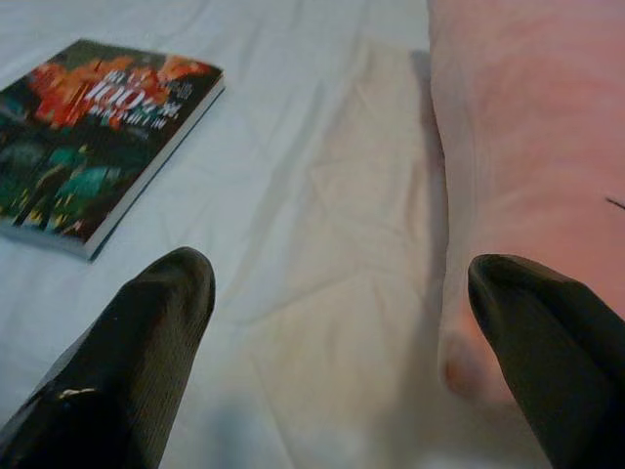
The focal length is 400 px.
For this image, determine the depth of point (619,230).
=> Approx. 14.9 centimeters.
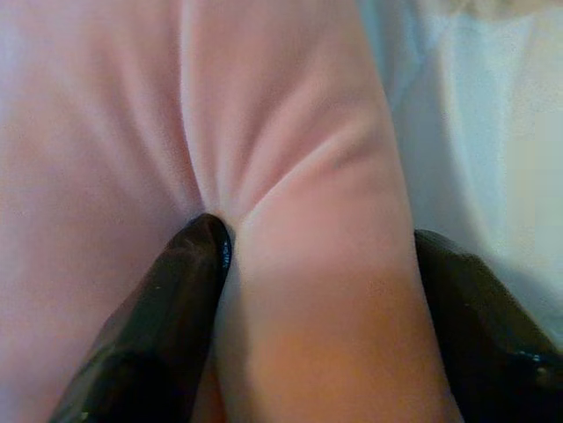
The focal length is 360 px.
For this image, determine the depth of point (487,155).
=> Approx. 11.2 centimeters.
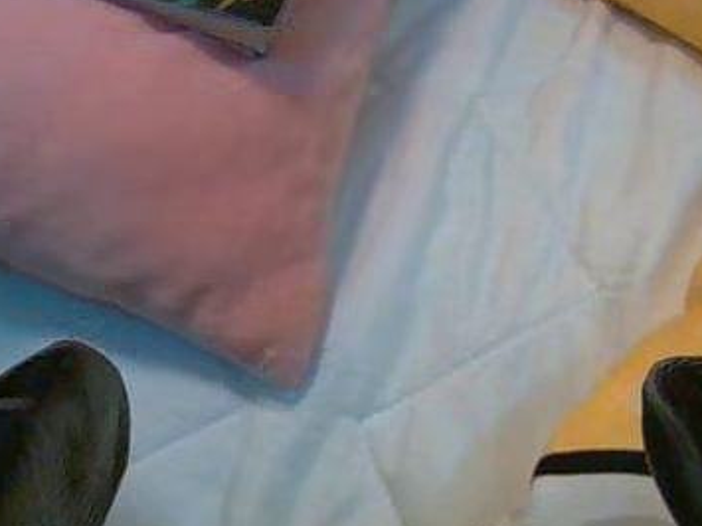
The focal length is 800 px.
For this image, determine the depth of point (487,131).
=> Approx. 30.1 centimeters.
